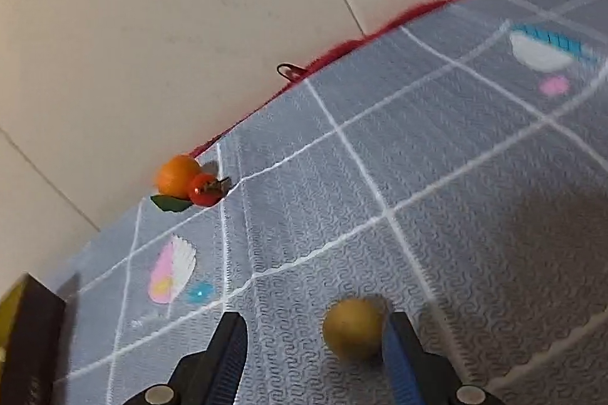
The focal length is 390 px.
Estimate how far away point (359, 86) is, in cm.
31.1
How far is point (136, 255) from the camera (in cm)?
31.9
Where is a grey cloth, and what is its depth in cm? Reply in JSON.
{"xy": [421, 178], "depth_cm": 20.6}
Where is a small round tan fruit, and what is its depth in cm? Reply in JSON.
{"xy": [351, 327], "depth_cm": 14.4}
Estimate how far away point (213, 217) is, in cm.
29.0
